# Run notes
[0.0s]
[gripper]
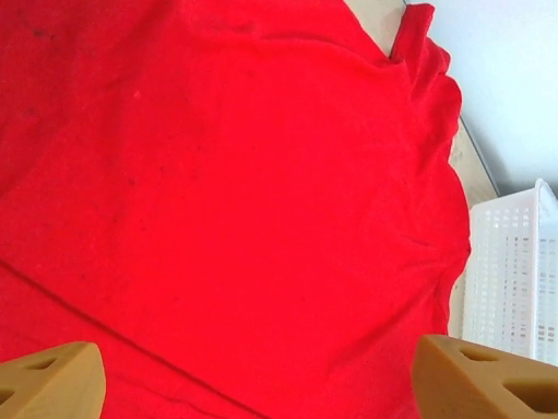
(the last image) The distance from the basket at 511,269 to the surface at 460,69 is 343 mm.
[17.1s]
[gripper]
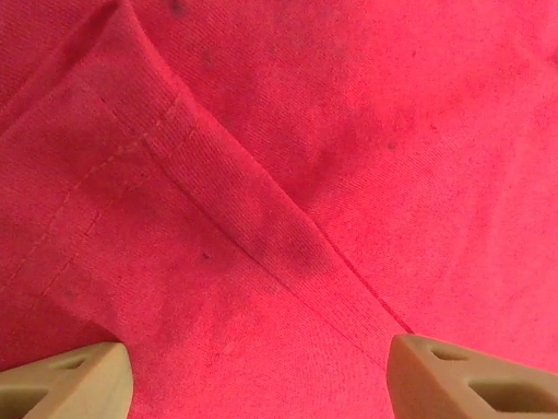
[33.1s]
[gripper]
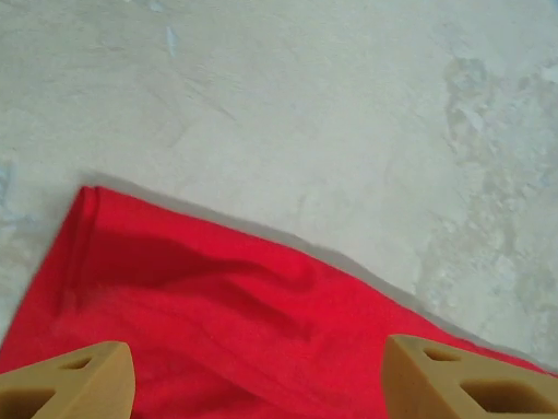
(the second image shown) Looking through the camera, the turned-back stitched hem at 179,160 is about 81 mm away.
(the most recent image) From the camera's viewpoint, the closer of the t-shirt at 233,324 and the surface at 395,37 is the t-shirt at 233,324.
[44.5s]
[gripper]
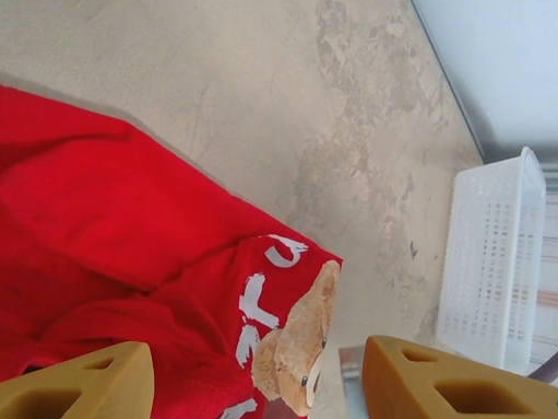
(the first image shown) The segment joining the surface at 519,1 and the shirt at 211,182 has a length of 566 mm.
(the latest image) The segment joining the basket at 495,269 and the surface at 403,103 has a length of 280 mm.
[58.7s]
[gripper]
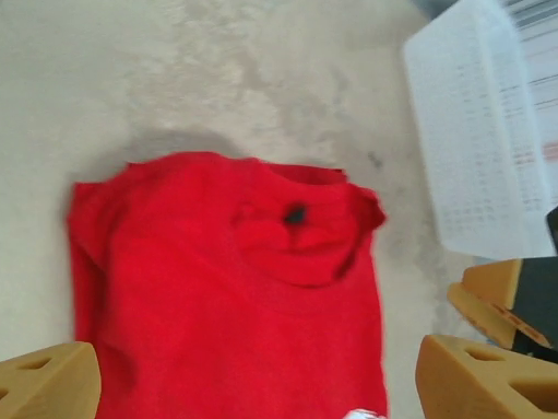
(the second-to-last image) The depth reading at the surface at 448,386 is 73 mm.
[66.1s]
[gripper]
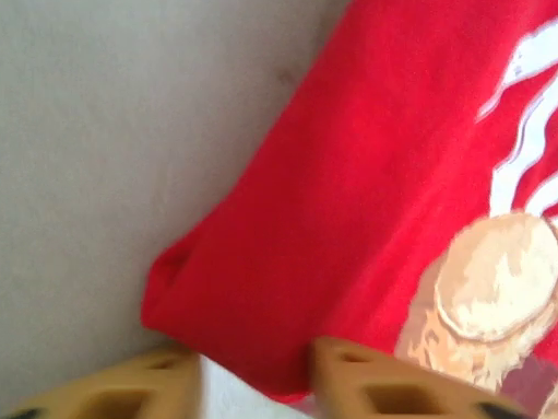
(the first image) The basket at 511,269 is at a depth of 639 mm.
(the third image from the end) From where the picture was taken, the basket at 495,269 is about 629 mm away.
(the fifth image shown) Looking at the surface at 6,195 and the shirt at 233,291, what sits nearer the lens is the surface at 6,195.
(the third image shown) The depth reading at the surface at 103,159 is 183 mm.
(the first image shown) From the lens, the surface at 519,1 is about 604 mm away.
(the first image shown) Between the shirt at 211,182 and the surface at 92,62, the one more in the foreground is the surface at 92,62.
